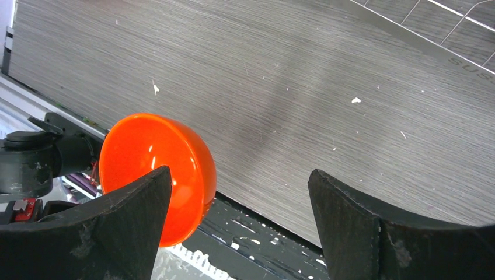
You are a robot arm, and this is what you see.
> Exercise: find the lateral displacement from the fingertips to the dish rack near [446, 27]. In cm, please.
Around 21 cm to the right.
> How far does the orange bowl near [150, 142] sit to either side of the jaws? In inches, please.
That's 3 in to the left.
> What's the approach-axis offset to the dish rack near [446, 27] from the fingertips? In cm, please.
About 18 cm.
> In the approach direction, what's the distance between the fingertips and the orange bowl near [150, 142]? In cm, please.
Still 6 cm.
